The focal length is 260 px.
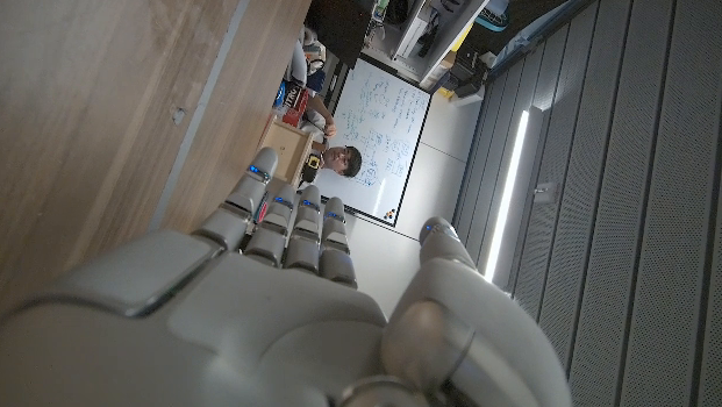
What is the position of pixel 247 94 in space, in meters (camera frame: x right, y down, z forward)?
(-0.174, -0.153, 0.391)

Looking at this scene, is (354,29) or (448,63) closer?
(354,29)

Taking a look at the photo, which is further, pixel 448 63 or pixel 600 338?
pixel 448 63

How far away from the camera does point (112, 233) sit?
0.662 ft

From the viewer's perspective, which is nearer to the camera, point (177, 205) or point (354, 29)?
point (177, 205)

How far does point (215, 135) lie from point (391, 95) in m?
2.10

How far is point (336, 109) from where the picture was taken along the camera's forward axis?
209.8 cm

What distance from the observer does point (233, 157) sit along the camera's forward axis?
0.41 m

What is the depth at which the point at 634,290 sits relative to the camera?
1.12 metres

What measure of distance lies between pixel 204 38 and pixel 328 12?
0.68 metres

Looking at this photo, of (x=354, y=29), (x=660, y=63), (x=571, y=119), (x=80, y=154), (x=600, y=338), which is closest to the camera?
(x=80, y=154)

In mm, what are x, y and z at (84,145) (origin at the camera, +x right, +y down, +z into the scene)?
(-171, -33, 155)

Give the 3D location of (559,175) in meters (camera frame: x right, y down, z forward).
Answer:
(1.229, -0.161, 1.633)

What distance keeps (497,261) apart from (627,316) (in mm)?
665

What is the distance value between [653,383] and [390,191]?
5.314 ft

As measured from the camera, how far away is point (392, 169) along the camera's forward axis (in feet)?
7.14

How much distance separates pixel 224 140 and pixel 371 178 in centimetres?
178.6

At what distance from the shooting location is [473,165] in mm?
2481

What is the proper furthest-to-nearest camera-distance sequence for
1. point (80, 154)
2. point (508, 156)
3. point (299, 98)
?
point (508, 156), point (299, 98), point (80, 154)

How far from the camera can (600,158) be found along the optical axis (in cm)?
142.9

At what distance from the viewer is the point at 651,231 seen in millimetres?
1130

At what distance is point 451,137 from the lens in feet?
8.39

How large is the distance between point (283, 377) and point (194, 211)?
14.03 inches
